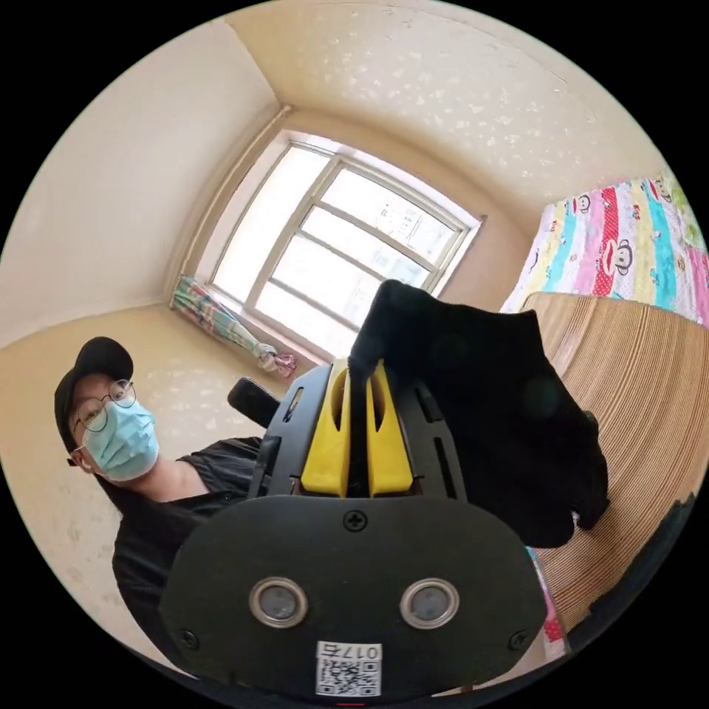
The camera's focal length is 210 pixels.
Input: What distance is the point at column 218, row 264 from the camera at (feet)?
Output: 6.2 feet
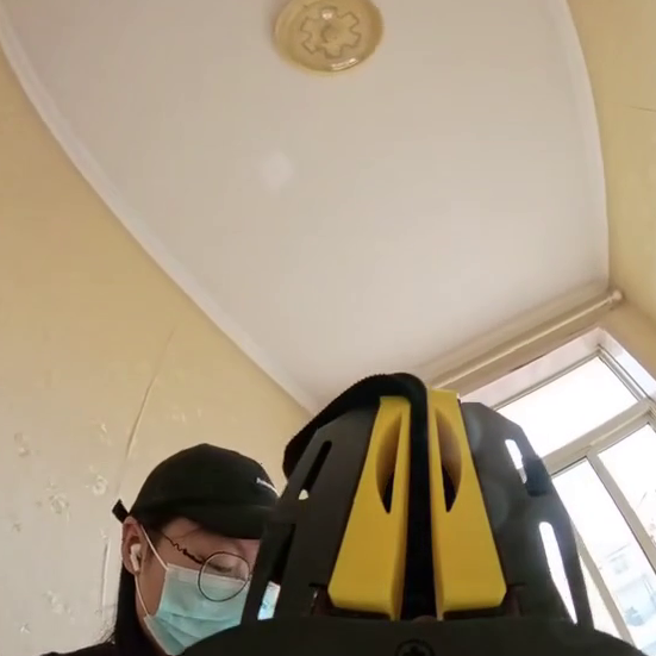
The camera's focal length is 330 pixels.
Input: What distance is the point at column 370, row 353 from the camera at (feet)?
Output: 7.1 feet
